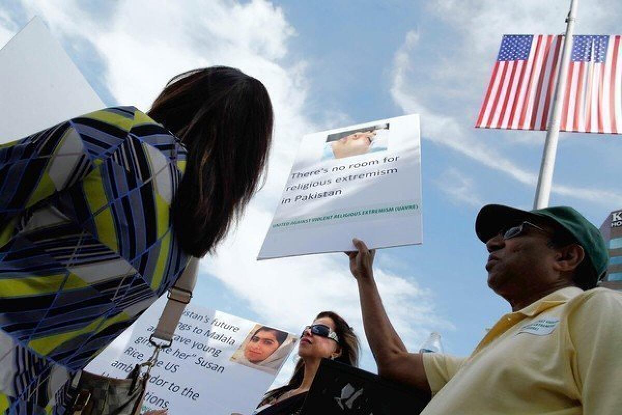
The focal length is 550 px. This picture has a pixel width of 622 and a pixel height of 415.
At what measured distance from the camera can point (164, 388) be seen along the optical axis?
4582 millimetres

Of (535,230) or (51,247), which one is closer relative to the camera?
(51,247)

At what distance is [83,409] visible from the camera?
1.69 meters

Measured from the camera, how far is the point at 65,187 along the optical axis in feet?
3.92

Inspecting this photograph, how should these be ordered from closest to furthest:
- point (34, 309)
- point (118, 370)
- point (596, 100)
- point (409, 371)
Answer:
point (34, 309) → point (409, 371) → point (118, 370) → point (596, 100)

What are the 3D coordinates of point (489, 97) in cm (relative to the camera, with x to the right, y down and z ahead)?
(253, -156, 787)

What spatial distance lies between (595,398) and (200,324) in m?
4.24

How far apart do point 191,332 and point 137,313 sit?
373cm

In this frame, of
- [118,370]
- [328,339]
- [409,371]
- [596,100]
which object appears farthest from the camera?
[596,100]

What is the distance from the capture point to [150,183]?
1354mm

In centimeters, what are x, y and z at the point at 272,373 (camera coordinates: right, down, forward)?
(-32, 138, 461)

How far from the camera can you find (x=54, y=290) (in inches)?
47.1

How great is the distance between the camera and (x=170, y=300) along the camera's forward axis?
1970 millimetres

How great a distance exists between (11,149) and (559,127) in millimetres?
7130

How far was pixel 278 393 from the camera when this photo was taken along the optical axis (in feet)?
13.3

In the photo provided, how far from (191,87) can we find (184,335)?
3695 mm

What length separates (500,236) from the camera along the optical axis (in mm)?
2730

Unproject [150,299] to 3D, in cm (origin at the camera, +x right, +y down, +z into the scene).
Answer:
(-42, 24, 147)

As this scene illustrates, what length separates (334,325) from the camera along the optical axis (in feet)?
13.8

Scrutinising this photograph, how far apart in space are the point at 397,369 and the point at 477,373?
2.93 feet

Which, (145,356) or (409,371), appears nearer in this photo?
(409,371)

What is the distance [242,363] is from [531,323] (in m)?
3.40

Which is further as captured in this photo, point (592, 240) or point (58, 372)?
point (592, 240)
